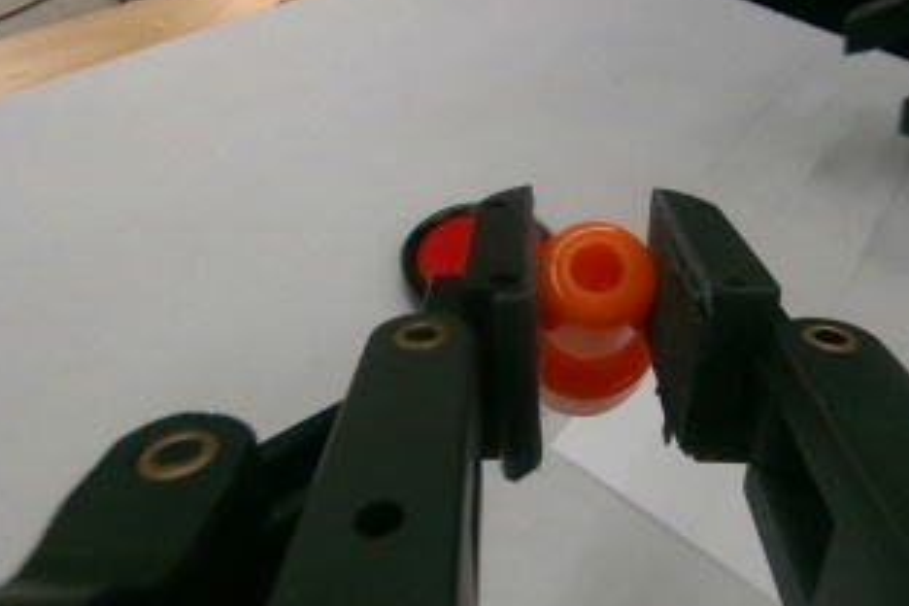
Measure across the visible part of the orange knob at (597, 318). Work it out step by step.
True span ≈ 3.3 cm
Opposite edges: (597, 222), (597, 412)
Apparent span = 412 - 222 = 190 px
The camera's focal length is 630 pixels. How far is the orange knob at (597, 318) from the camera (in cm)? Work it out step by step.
Depth = focal length × true span / apparent span = 630 × 3.3 / 190 = 10.9 cm
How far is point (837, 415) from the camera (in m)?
0.063
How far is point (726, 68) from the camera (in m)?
0.431
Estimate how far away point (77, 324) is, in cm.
22.9
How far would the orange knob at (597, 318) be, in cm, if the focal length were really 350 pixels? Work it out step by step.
Depth = focal length × true span / apparent span = 350 × 3.3 / 190 = 6.1 cm
